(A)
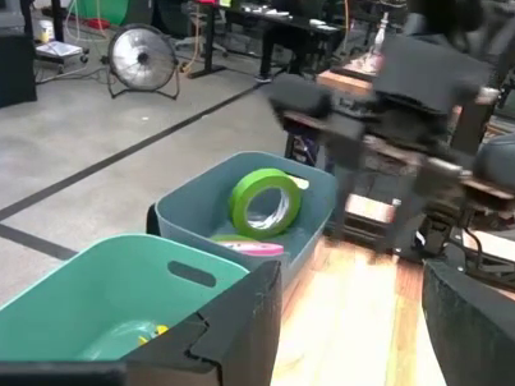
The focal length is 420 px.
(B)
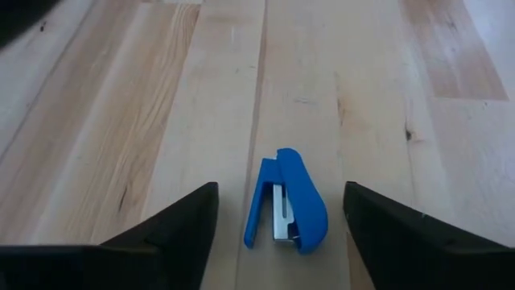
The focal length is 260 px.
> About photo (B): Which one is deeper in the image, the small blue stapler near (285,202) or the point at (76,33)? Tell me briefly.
The point at (76,33) is deeper.
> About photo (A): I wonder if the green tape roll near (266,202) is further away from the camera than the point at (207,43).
No
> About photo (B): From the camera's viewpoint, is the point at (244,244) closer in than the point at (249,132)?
Yes
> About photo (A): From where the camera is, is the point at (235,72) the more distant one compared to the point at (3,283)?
Yes
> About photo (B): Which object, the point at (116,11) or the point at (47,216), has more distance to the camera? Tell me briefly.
The point at (116,11), I'd say.
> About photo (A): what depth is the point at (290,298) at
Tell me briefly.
Close to 2 ft.
